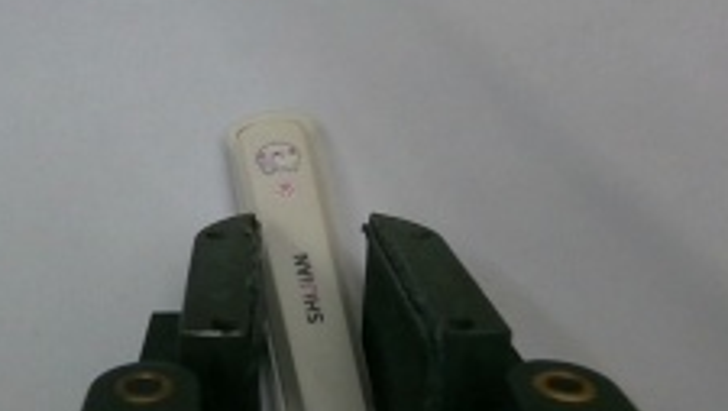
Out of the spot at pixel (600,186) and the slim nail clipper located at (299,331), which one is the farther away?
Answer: spot at pixel (600,186)
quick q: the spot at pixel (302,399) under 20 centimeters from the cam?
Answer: yes
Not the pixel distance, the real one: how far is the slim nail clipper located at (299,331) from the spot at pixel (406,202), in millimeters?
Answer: 40
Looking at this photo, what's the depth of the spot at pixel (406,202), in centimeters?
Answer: 12.2
